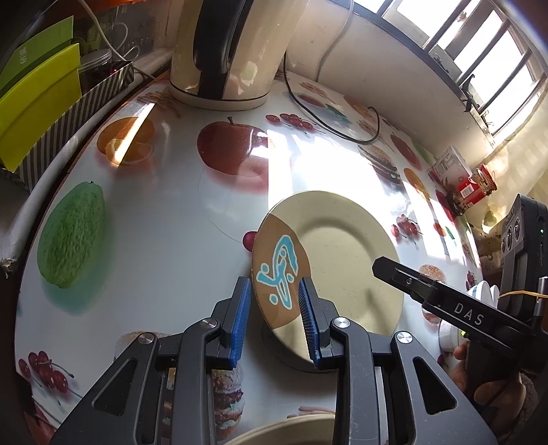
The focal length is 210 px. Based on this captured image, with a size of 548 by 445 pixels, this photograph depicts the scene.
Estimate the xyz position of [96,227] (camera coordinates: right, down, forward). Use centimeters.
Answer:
(-13.5, -0.2, 12.0)

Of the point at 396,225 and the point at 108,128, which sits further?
the point at 396,225

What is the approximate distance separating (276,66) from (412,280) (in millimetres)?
285

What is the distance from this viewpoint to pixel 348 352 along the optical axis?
0.060 metres

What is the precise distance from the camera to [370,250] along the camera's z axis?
185mm

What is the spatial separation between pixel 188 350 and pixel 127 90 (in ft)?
1.137

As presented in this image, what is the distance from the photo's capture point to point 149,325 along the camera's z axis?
0.110 m

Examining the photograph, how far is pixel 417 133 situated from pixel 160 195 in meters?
0.624

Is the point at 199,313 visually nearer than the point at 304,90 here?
Yes

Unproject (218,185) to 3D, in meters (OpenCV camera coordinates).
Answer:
(-0.046, -0.037, 0.171)

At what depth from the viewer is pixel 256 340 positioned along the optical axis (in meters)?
0.129

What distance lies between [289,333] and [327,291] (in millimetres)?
49

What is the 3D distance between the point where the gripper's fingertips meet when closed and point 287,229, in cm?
4.7

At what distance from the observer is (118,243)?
12.3 cm

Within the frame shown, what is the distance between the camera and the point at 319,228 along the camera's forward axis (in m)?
0.176

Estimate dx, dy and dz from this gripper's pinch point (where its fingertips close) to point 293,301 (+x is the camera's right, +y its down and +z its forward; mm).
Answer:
(15, 14, 7)

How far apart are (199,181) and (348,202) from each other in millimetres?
136

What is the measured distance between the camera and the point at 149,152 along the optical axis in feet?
0.533

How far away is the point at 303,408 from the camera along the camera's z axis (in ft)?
0.371

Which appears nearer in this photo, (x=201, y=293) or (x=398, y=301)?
(x=201, y=293)

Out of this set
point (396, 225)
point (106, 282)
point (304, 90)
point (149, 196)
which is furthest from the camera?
point (304, 90)

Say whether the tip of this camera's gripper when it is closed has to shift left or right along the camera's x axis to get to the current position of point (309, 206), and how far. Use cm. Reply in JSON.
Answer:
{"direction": "right", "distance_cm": 3.2}

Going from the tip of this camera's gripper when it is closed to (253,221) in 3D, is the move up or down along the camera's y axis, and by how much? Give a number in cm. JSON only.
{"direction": "up", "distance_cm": 4.1}

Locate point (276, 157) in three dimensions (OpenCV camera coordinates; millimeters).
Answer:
(5, -74, 210)

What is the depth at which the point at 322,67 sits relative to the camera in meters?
0.348

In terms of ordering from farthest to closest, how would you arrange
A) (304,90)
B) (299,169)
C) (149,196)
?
(304,90), (299,169), (149,196)

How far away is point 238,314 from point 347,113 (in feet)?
1.283
